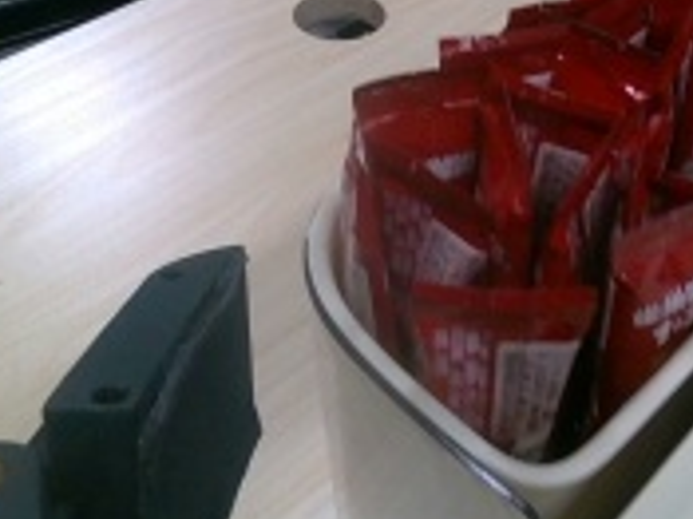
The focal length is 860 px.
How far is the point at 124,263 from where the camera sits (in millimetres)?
342

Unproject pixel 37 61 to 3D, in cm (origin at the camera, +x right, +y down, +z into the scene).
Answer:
(-15.2, -9.8, 43.5)

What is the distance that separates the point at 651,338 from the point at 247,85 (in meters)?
0.31

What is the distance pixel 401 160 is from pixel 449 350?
3.7cm

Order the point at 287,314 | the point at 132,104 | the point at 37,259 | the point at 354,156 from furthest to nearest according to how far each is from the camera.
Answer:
the point at 132,104 → the point at 37,259 → the point at 287,314 → the point at 354,156

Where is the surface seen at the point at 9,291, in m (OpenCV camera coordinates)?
(-0.127, 0.012, 0.334)

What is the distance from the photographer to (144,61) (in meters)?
0.43

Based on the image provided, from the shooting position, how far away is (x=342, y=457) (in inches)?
7.57

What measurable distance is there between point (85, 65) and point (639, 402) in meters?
0.36

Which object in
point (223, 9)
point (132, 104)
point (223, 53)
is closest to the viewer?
point (132, 104)

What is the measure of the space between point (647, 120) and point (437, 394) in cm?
6.8

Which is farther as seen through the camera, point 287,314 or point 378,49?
point 378,49

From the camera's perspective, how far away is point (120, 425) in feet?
0.23

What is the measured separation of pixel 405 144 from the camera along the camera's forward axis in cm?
16.3

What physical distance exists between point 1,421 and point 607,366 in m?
0.22

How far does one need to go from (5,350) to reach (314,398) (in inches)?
4.43

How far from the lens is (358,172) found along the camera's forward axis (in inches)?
6.08

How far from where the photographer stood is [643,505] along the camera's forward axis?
0.454ft

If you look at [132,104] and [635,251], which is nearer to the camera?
[635,251]

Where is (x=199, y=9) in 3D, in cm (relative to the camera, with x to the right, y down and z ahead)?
(-7.8, -13.4, 46.6)

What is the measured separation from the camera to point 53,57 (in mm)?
437

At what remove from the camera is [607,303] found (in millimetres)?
147

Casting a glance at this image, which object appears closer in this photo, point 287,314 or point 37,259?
point 287,314
